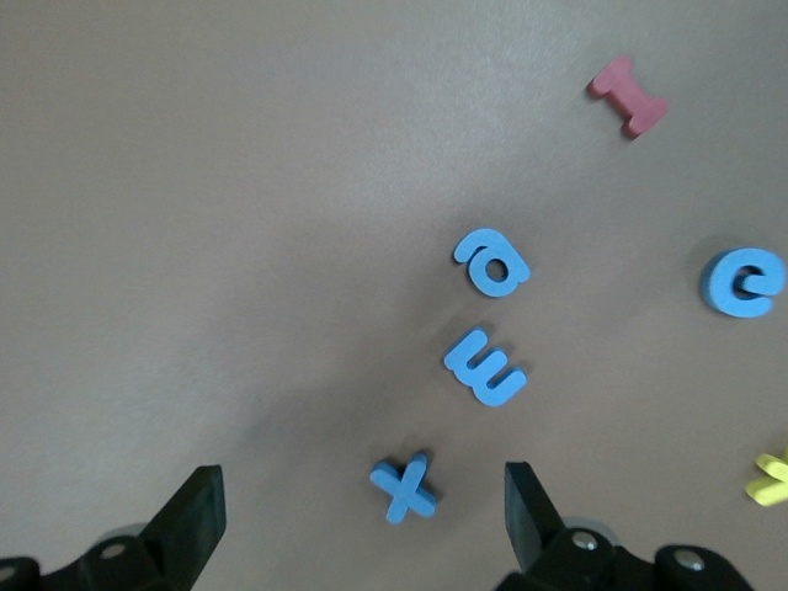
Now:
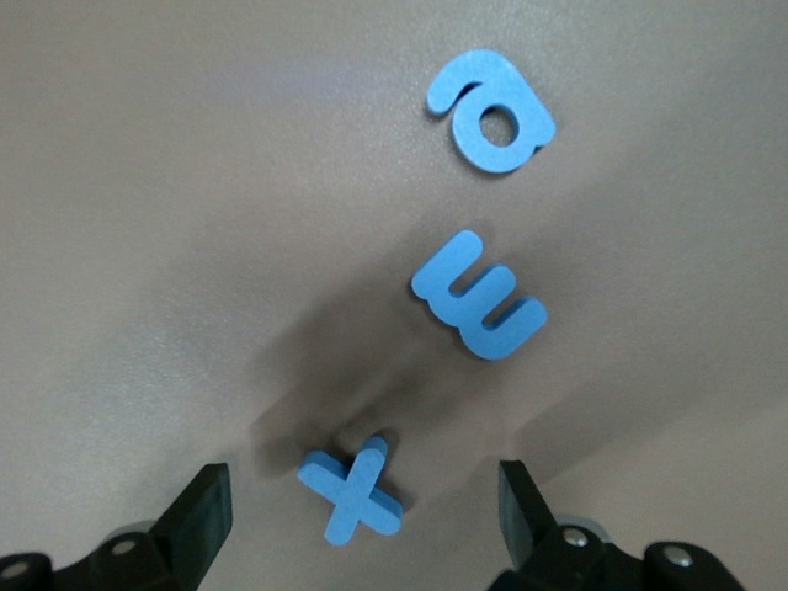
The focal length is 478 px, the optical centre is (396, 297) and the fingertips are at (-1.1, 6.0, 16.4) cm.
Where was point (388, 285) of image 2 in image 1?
[429, 359]
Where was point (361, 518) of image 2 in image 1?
[410, 506]
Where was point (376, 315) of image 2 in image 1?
[421, 378]
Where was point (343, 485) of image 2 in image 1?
[399, 484]
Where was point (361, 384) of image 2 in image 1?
[410, 420]
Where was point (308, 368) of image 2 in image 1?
[377, 410]
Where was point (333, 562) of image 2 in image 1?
[392, 534]
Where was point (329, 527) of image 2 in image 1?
[389, 511]
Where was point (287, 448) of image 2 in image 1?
[361, 460]
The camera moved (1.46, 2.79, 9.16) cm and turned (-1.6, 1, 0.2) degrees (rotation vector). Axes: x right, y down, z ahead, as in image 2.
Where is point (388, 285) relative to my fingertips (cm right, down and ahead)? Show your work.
In image 1: (429, 359)
Lens distortion: small
Without the rotation = (429, 359) rotated by (1.6, -1, -0.2) degrees = (421, 345)
Shift in y = 345 − 285 = 60 px
Pixels from centre = 345 − 297 = 48 px
Depth = (focal length × move down − pixels from centre × move ahead) / shift = (478 × 2.79 − 48 × 9.16) / 60 = (1333.62 − 439.68) / 60 = 893.94 / 60 = 14.9 cm
Right of the camera = (x − centre x) × depth / focal length = (388 − 396) × 14.9 / 478 = -0.2 cm
Down from the camera = (y − centre y) × depth / focal length = (285 − 297) × 14.9 / 478 = -0.4 cm
From the fingertips = (right, down, depth) − fingertips = (-0.2, -0.4, 14.9) − (-1.1, 6.0, 16.4) = (0.9, -6.4, -1.5) cm
Would the fingertips close on that exact spot? no
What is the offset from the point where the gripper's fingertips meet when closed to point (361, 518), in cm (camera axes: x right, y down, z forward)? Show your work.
In image 1: (410, 506)
Lens distortion: small
Without the rotation = (410, 506) rotated by (1.6, -1, -0.2) degrees = (402, 490)
Shift in x = 402 − 361 = 41 px
Pixels from centre = 402 − 396 = 6 px
Depth = (focal length × move right − pixels from centre × move ahead) / shift = (478 × 1.46 − 6 × 9.16) / 41 = (697.88 − 54.96) / 41 = 642.92 / 41 = 15.7 cm
Right of the camera = (x − centre x) × depth / focal length = (361 − 396) × 15.7 / 478 = -1.1 cm
Down from the camera = (y − centre y) × depth / focal length = (518 − 297) × 15.7 / 478 = 7.3 cm
From the fingertips = (right, down, depth) − fingertips = (-1.1, 7.3, 15.7) − (-1.1, 6.0, 16.4) = (0.0, 1.3, -0.7) cm
Would the fingertips close on that exact spot? maybe
